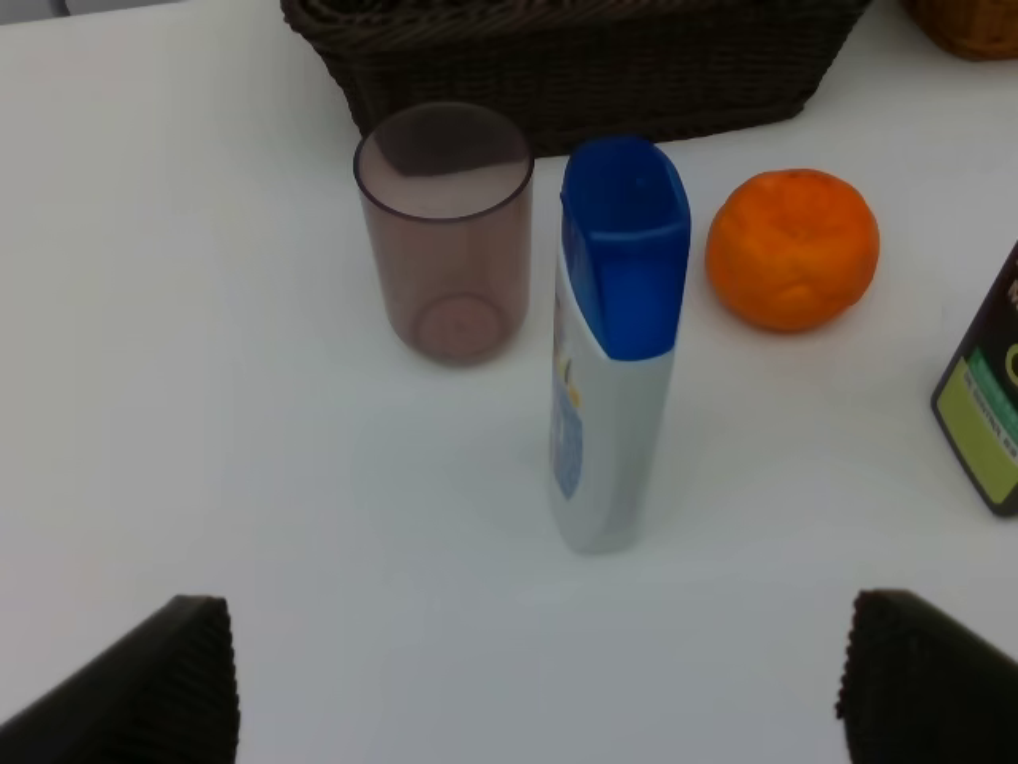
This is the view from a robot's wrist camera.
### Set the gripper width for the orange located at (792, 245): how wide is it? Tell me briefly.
Somewhere near 7.2 cm.

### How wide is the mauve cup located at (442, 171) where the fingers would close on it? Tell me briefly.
I'd say 6.4 cm.

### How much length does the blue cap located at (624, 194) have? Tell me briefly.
close to 6.3 cm

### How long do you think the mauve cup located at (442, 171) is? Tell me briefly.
Best guess, 11.0 cm.

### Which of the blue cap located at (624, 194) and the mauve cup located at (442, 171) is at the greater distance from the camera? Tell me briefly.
Farther: the mauve cup

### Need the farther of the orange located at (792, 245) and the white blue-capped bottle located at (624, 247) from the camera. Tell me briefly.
The orange, by depth.

